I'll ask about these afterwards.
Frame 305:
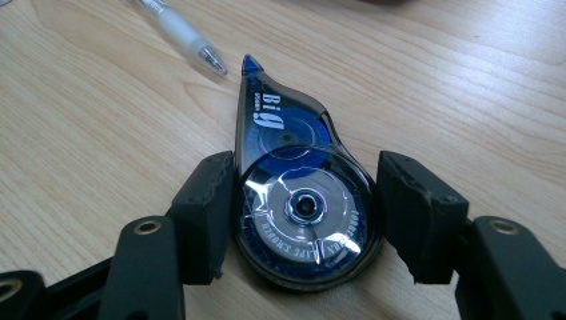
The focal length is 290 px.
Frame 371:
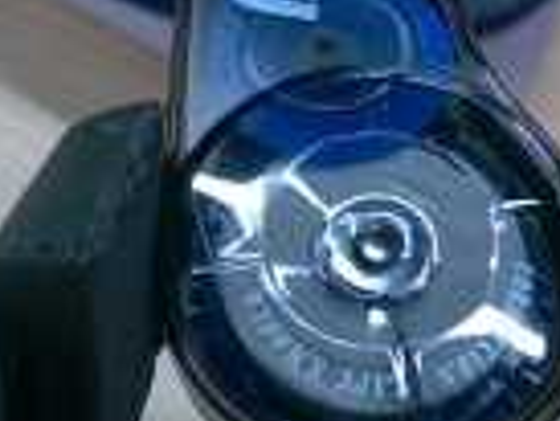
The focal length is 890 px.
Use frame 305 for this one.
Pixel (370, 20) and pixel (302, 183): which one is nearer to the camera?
pixel (302, 183)
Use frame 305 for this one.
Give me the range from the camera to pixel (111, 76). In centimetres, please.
14.4
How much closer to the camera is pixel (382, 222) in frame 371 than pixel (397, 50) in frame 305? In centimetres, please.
6.5
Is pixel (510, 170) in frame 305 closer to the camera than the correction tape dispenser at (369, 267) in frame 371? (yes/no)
no
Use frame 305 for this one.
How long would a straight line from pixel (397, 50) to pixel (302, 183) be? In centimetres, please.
10.8
